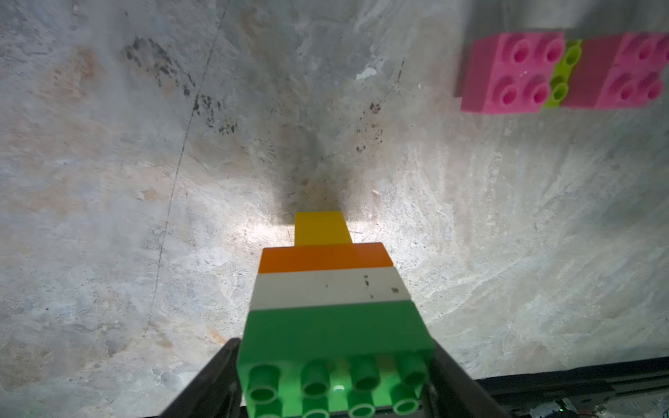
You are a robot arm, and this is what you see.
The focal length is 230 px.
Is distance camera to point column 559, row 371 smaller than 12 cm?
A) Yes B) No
B) No
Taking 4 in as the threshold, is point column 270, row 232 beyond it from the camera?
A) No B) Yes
B) Yes
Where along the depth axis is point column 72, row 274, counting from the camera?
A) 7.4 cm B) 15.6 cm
B) 15.6 cm
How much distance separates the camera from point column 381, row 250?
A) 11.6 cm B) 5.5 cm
A) 11.6 cm
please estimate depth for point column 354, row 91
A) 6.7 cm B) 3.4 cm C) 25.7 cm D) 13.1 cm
D) 13.1 cm
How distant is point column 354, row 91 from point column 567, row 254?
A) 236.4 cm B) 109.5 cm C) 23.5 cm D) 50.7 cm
C) 23.5 cm
